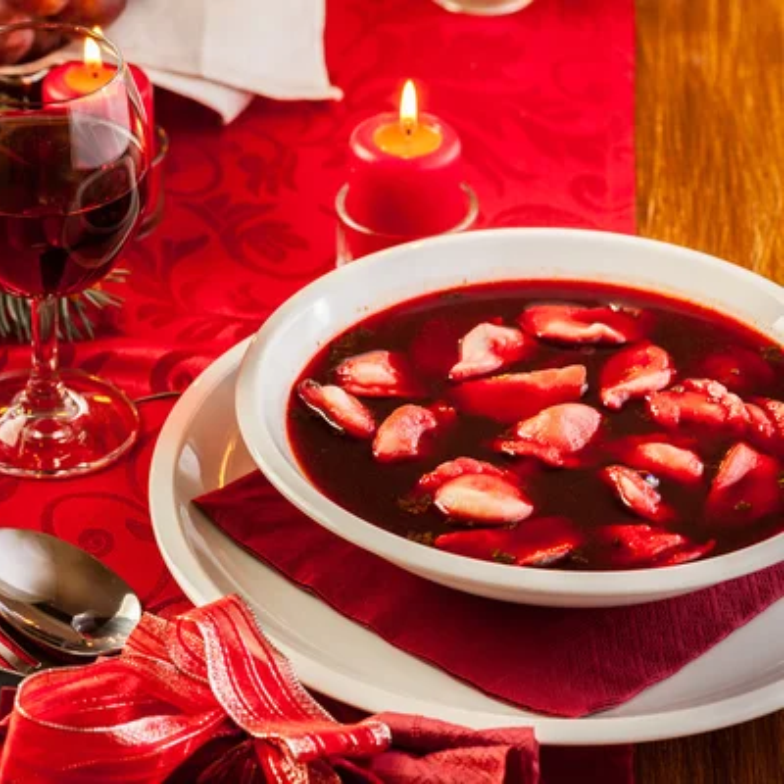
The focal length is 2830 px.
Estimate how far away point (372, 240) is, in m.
1.198
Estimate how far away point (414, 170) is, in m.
1.199
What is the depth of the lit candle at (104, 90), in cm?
120.3
